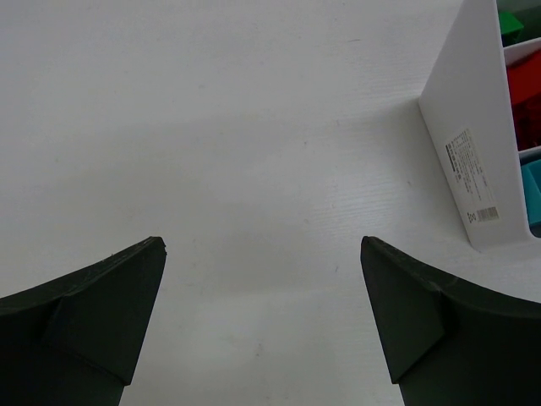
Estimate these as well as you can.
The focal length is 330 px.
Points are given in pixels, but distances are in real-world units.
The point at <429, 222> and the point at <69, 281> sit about 0.248 metres from each other.
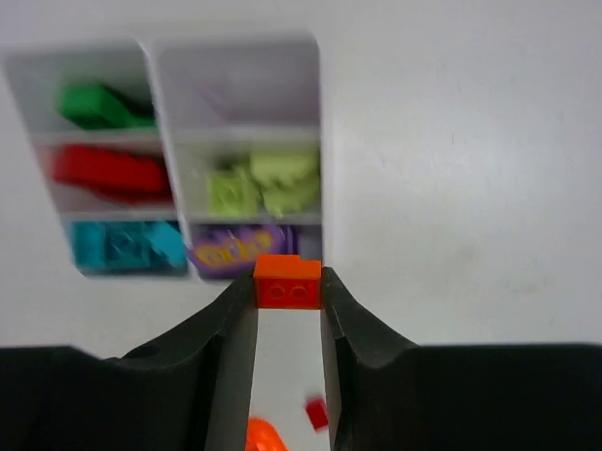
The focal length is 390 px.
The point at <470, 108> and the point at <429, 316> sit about 0.175 metres from each other.
